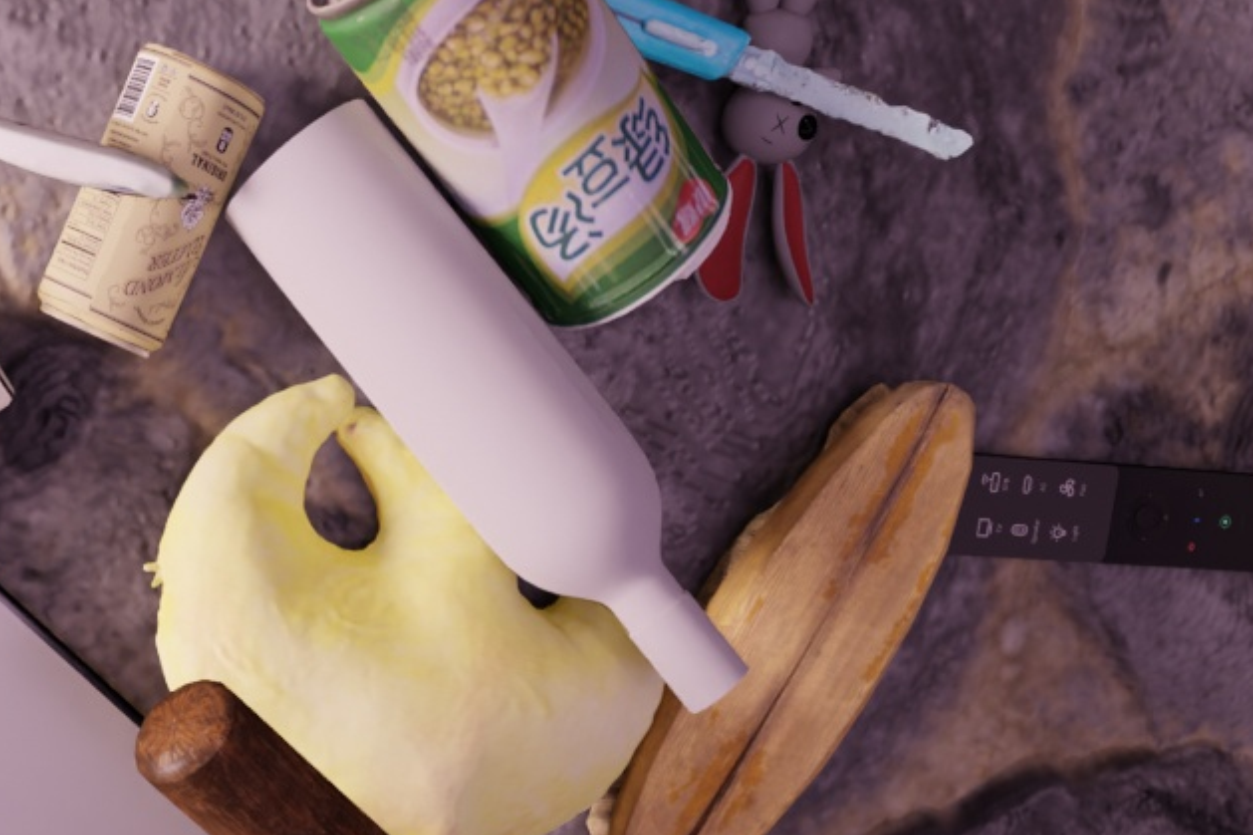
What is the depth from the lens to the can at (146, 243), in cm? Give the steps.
Edges: (205, 65), (89, 334)
Actual size across the view ≈ 8.3 cm
Size in the image = sqrt((205 - 89)^2 + (334 - 65)^2) = 293 px
Focal length ≈ 1830 px
Depth = focal length * actual size / size in the image = 1830 * 8.3 / 293 = 51.8 cm
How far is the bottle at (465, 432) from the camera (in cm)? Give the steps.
Edges: (284, 147), (727, 694)
Actual size across the view ≈ 20.3 cm
Size in the image = sqrt((727 - 284)^2 + (694 - 147)^2) = 704 px
Depth = focal length * actual size / size in the image = 1830 * 20.3 / 704 = 52.8 cm
